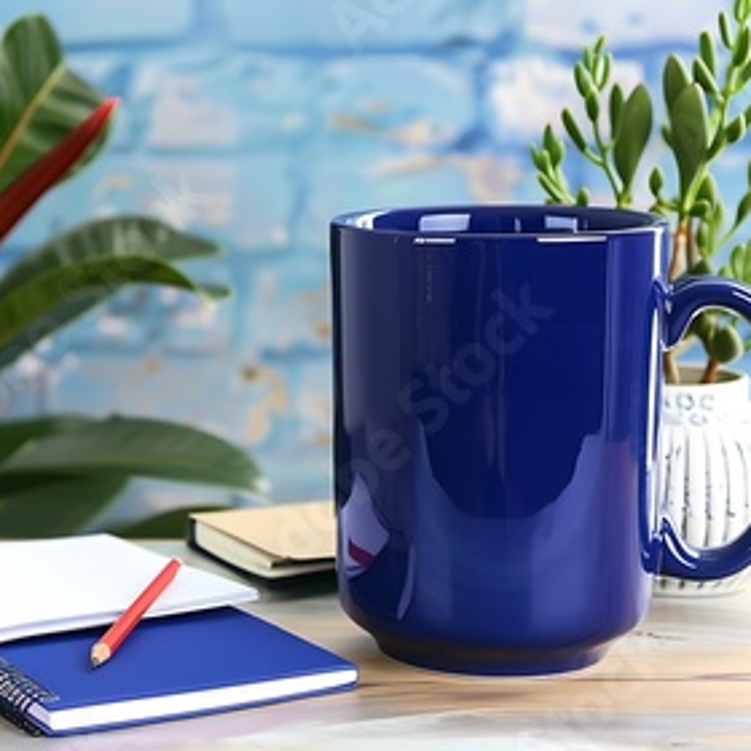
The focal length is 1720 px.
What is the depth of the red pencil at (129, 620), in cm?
75.8
